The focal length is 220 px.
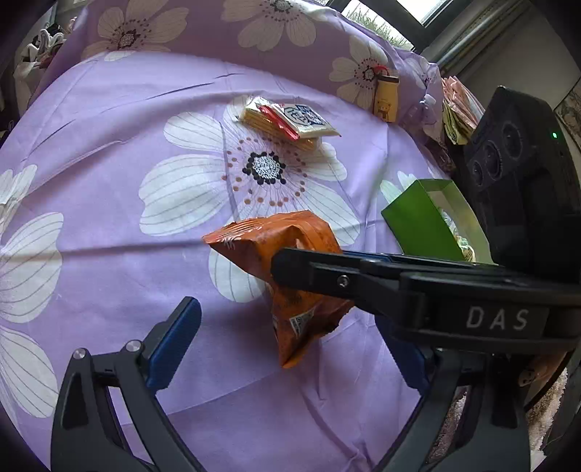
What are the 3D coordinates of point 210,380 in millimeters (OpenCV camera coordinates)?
(-50, 89, 111)

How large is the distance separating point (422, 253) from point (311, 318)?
0.196 metres

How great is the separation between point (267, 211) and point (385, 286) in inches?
5.84

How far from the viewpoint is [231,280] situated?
0.153 metres

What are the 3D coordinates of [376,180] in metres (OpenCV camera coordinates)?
(0.127, -0.084, 0.307)

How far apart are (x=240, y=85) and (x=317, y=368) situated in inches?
14.52

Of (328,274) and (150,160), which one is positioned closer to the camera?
(328,274)

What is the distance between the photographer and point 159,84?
0.203 m

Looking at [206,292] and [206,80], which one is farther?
[206,80]

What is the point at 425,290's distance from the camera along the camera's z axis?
0.048m

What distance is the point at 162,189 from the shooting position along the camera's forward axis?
157 millimetres

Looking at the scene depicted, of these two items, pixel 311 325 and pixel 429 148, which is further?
pixel 429 148

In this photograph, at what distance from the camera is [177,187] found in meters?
0.164

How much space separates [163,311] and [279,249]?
8.6 cm

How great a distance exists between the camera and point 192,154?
0.609 feet

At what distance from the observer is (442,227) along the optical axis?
213mm

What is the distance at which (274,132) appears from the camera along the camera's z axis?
0.830 ft

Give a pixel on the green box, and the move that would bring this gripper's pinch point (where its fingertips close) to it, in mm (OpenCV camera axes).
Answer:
(421, 225), offset (158, -50, 106)
